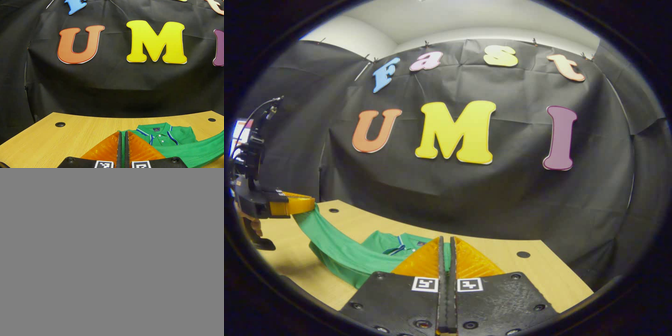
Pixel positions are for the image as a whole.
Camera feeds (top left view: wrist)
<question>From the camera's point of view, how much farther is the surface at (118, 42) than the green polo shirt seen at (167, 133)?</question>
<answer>about 21.5 cm</answer>
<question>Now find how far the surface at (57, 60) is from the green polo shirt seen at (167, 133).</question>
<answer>about 75.9 cm</answer>
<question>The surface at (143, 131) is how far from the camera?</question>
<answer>about 36.9 cm</answer>
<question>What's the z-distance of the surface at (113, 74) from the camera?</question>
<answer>about 55.9 cm</answer>
